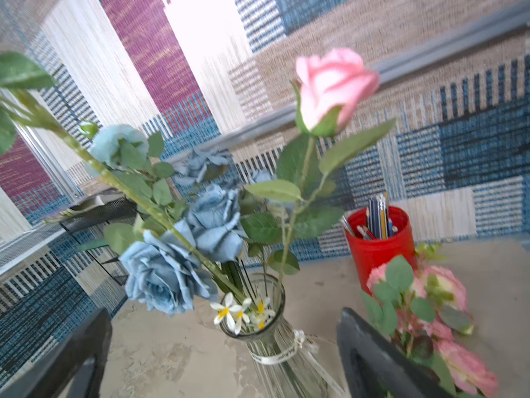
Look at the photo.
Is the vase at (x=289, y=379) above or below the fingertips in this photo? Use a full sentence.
In the photo, the vase at (x=289, y=379) is below the fingertips.
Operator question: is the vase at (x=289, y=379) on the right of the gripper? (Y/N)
Y
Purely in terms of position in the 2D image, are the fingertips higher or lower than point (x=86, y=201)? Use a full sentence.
In the 2D image, the fingertips appear lower than point (x=86, y=201).
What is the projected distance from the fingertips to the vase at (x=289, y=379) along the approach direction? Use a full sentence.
In the pointing direction, the distance still to close between the jaws and the vase at (x=289, y=379) is 12.1cm.
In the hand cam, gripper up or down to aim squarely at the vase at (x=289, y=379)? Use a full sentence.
To be aimed dead at the vase at (x=289, y=379), I should move in my camera view down.
